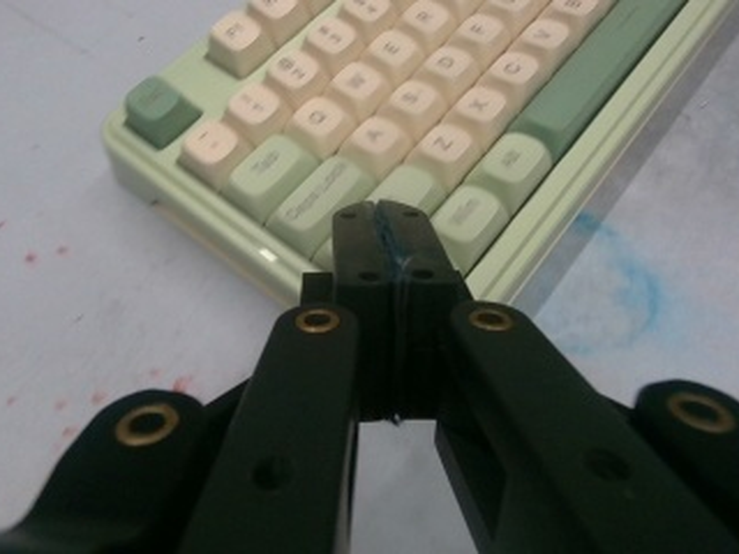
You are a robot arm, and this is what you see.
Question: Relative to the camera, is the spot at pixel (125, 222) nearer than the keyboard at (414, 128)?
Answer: no

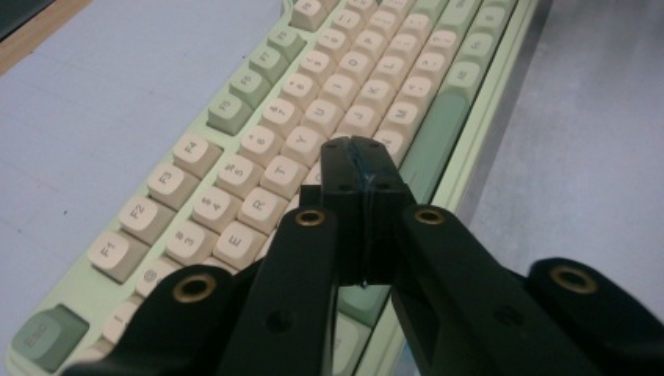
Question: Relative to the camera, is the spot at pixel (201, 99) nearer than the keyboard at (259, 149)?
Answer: no

